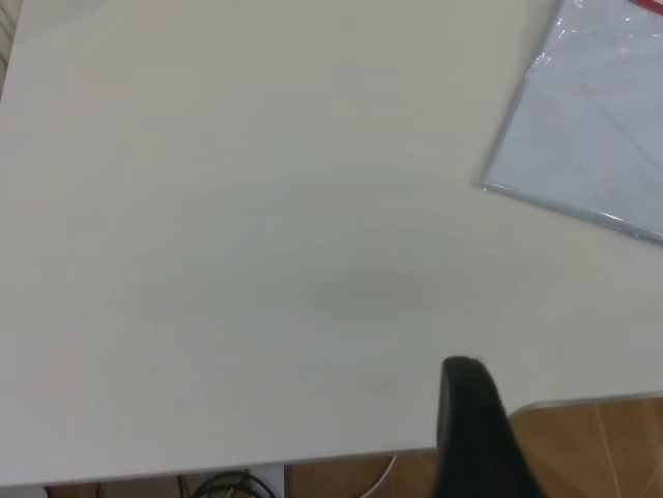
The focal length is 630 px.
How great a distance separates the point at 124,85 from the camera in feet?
2.016

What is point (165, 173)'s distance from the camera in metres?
0.568

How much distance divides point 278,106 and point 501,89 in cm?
20.4

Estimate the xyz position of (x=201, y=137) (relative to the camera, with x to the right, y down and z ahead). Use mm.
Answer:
(-125, -109, 582)

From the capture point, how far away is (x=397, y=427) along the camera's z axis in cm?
45.9

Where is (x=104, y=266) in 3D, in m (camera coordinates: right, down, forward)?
(-0.195, 0.008, 0.533)

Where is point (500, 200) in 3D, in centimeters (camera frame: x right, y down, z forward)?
(13.5, -4.7, 53.0)

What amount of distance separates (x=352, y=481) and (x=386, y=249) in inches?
34.36

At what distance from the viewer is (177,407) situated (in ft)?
1.564

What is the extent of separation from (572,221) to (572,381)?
132 mm

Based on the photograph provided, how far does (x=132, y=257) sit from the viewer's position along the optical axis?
0.534 m

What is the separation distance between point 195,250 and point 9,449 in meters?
0.201

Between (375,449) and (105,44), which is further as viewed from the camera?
(105,44)

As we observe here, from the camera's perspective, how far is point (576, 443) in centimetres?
130.2

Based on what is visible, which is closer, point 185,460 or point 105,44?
point 185,460

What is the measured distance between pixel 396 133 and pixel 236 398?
0.268 m

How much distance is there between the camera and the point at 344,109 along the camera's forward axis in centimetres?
58.3

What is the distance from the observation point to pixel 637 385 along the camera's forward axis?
1.516 feet

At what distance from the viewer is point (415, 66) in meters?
0.597

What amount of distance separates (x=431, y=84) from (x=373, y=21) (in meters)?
0.096
